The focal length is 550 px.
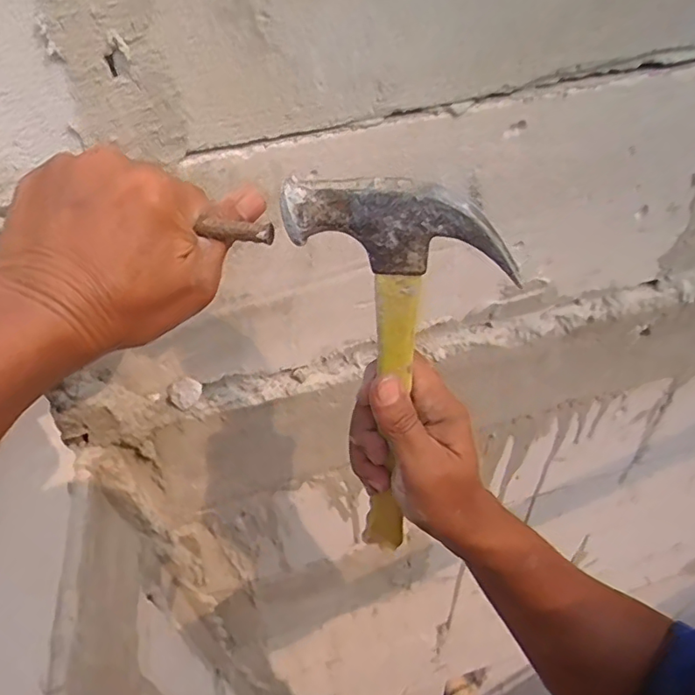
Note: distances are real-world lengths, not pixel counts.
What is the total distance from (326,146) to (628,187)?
0.277 metres

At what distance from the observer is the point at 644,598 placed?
1.383 m

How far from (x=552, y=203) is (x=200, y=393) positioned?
0.331 metres

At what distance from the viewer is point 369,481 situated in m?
0.353

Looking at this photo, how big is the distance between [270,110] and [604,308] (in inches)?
14.80

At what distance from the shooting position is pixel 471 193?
41.2cm

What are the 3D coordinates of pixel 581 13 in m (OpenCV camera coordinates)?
(0.172, -0.246, 0.402)

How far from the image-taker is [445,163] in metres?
0.392

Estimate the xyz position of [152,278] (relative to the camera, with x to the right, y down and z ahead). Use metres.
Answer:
(-0.085, -0.030, 0.237)

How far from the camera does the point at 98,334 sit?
9.27 inches

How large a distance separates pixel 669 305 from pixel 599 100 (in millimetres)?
250

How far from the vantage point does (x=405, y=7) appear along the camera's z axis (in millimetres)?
318

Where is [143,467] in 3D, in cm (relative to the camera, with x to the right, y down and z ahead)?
(-17.9, 10.6, 47.9)

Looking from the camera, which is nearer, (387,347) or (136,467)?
(387,347)

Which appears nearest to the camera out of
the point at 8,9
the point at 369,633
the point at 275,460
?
the point at 8,9

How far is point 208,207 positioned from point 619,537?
3.361ft

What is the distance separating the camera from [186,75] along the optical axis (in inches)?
12.08

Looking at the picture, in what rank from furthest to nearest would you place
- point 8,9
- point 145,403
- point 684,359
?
point 684,359 → point 145,403 → point 8,9

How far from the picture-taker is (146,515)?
51.2 centimetres

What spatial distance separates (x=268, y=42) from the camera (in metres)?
0.308

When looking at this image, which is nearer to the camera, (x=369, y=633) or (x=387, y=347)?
(x=387, y=347)

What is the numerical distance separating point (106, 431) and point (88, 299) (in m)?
0.232
